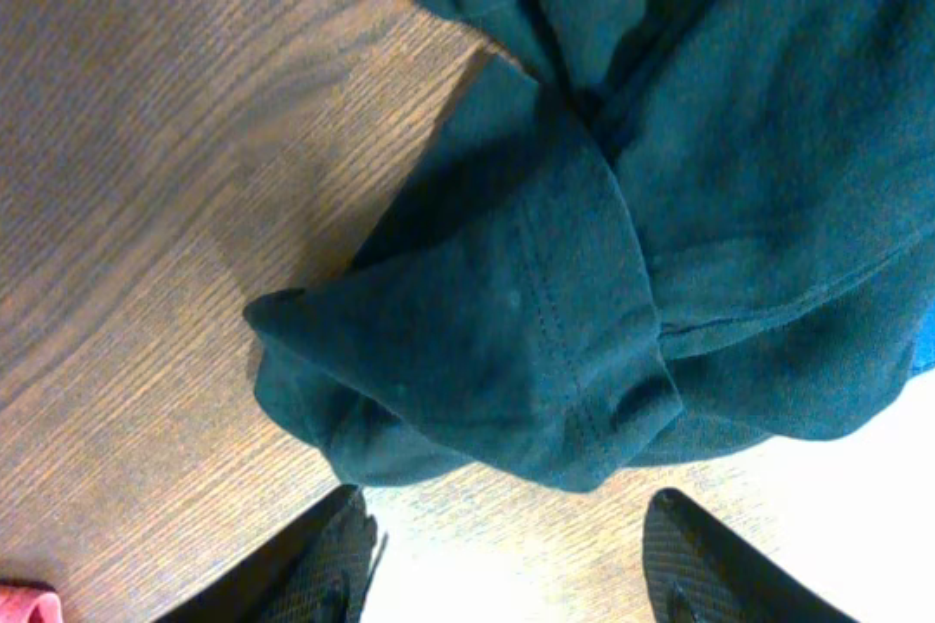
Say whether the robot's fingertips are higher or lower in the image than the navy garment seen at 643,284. lower
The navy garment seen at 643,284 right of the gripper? yes
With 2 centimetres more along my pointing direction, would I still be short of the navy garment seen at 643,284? yes
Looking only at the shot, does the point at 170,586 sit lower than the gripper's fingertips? yes
